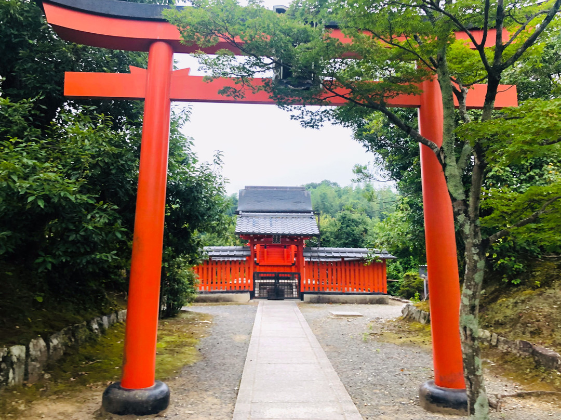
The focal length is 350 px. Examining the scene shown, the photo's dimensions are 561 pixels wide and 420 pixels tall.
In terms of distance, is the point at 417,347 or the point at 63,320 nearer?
the point at 63,320

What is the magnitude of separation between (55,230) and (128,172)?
1100mm

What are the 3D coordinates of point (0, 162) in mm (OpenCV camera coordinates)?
(-2607, -437, 3234)

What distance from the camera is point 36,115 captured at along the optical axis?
19.2ft

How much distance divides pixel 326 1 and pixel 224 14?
3.22ft

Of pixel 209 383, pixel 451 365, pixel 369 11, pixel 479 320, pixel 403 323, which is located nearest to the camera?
pixel 369 11

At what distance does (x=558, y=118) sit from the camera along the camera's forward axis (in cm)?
214

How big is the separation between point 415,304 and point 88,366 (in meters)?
7.23

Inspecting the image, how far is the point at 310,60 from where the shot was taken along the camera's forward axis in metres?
3.26

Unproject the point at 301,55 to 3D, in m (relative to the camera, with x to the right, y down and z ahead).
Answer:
(0.20, -1.45, 3.25)

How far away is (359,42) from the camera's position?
331 cm

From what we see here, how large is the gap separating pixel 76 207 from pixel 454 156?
3.74 meters

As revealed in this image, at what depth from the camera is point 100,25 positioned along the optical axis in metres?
4.01

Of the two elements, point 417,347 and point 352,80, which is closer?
point 352,80

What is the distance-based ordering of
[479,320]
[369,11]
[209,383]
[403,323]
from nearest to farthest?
[369,11]
[209,383]
[479,320]
[403,323]

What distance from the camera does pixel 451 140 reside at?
2998mm

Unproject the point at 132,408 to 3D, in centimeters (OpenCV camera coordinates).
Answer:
(-142, 190, 332)

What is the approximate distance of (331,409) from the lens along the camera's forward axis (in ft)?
11.5

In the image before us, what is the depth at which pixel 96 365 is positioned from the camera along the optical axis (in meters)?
4.51

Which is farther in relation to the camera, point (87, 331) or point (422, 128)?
point (87, 331)

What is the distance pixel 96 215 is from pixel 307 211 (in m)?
13.3

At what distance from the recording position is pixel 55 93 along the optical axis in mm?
5430

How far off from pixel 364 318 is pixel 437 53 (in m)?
7.74
